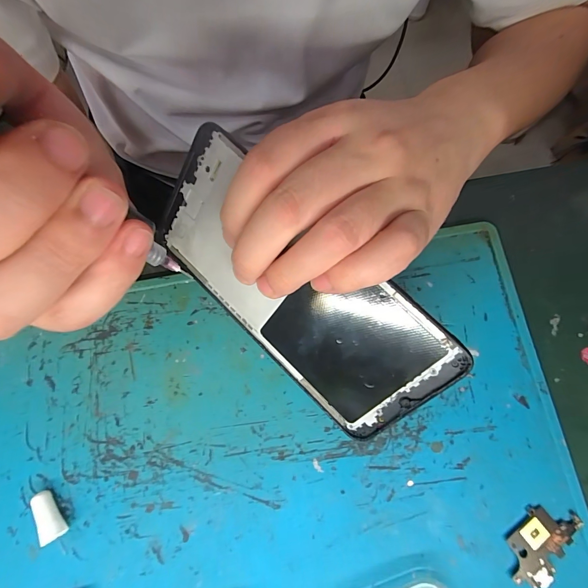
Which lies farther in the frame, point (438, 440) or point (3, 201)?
point (438, 440)

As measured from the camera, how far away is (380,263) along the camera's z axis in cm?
12.3

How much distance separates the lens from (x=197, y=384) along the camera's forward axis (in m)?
0.17

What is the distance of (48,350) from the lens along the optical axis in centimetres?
17.9

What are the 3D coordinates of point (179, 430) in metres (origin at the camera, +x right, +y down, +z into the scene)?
(-0.060, 0.072, 0.169)

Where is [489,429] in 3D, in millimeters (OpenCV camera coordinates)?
(100, 70, 165)

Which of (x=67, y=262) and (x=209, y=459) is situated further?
(x=209, y=459)

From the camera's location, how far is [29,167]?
8.2cm

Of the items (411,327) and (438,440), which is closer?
(411,327)

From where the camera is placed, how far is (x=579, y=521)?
15.2cm

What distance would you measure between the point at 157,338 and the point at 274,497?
0.10 metres

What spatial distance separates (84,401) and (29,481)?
4.5cm

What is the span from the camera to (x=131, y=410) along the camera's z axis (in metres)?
0.17

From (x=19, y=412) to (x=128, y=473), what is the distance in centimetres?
6.8

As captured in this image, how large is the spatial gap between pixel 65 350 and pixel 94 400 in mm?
33

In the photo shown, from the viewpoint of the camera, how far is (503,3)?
244 millimetres

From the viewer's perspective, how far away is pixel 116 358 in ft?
0.58

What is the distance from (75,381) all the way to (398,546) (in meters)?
0.19

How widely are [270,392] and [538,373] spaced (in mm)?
142

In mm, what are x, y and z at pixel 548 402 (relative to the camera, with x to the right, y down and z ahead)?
(131, 56, 166)

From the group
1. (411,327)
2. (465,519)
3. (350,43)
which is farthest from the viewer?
(350,43)

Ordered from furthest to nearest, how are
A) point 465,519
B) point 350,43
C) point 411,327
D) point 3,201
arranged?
point 350,43, point 465,519, point 411,327, point 3,201

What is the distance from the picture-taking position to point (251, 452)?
16.6cm
